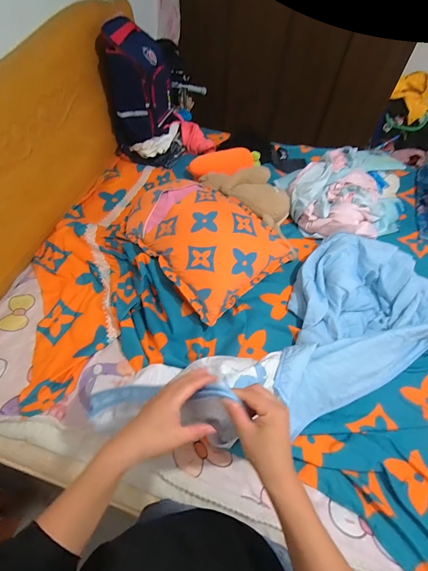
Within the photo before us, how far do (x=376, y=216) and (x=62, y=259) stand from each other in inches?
51.99

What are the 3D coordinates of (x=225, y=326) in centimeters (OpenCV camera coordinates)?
(4.2, 14.7, 101.5)

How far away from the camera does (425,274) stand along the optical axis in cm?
116.6

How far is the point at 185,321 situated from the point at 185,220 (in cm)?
36.5

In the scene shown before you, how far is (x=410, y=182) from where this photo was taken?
155.0 centimetres

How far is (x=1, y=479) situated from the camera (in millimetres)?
1007

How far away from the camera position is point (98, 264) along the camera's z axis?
3.809ft

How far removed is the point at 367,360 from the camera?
886 mm

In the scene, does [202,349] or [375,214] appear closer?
[202,349]

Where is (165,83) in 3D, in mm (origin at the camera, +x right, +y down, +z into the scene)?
(-235, -970, 1361)

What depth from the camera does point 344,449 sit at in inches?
31.95

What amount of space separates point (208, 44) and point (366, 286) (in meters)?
2.15

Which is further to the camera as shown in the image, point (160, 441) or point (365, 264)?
point (365, 264)

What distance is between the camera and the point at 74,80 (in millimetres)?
1175

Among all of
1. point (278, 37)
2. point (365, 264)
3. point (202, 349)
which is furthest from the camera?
point (278, 37)

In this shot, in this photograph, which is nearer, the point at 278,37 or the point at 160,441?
the point at 160,441

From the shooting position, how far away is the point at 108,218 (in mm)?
1331

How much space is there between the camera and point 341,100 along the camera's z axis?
7.041ft

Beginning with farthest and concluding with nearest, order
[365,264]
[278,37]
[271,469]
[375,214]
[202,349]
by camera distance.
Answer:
[278,37], [375,214], [365,264], [202,349], [271,469]

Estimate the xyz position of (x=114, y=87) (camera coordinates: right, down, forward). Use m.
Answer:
(-0.466, -0.926, 1.329)

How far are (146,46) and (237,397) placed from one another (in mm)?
1609

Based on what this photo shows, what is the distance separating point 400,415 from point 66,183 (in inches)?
61.58

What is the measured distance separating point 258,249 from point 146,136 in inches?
37.67
